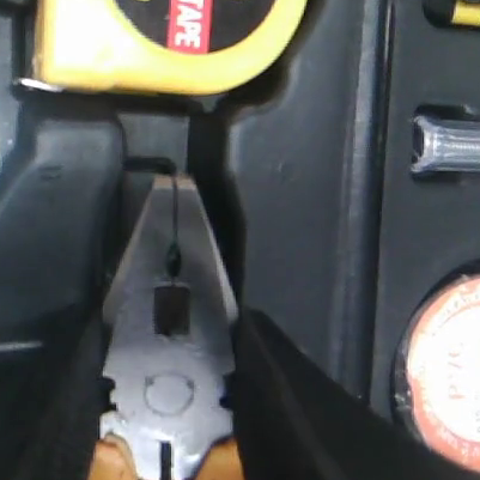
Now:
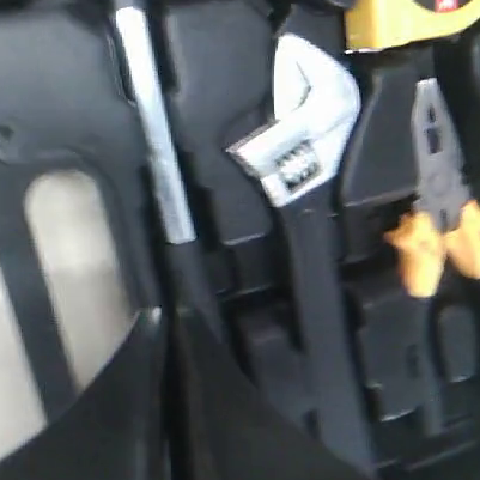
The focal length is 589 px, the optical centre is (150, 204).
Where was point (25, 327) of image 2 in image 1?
out of view
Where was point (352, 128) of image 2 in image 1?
out of view
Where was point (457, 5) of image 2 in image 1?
[210, 46]
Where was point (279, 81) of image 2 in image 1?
out of view
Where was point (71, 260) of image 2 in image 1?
out of view
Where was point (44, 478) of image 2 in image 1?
on the gripper
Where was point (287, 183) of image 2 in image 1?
out of view
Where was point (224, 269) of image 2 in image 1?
out of view
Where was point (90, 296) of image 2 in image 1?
out of view
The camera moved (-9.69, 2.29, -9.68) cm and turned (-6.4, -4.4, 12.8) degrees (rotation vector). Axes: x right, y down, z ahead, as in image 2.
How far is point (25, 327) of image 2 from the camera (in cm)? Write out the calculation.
Same point in image 1: out of view, so can't triangulate
Estimated depth ≈ 19.2 cm
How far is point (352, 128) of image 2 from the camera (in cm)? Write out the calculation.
Same point in image 1: out of view, so can't triangulate
Estimated depth ≈ 21.3 cm
